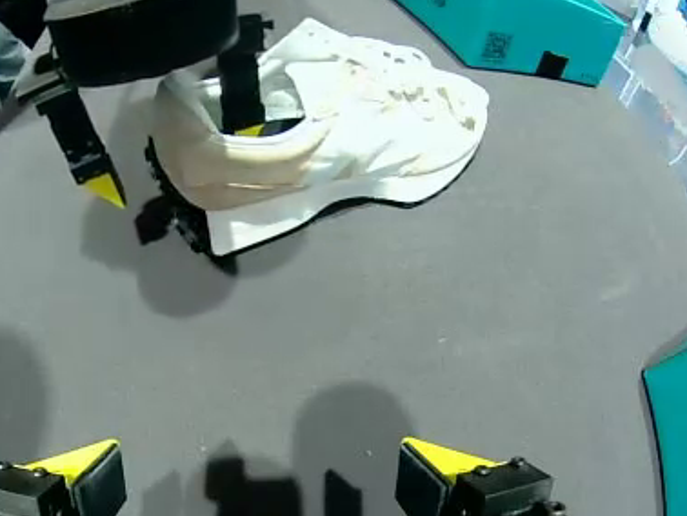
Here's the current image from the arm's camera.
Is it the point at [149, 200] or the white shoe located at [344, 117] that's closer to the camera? the white shoe located at [344, 117]
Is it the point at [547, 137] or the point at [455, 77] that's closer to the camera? the point at [455, 77]
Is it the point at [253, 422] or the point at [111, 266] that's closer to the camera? the point at [253, 422]
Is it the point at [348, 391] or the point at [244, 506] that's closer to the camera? the point at [244, 506]
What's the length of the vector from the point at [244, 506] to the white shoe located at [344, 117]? around 235 mm
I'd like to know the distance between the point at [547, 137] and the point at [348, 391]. around 371 mm
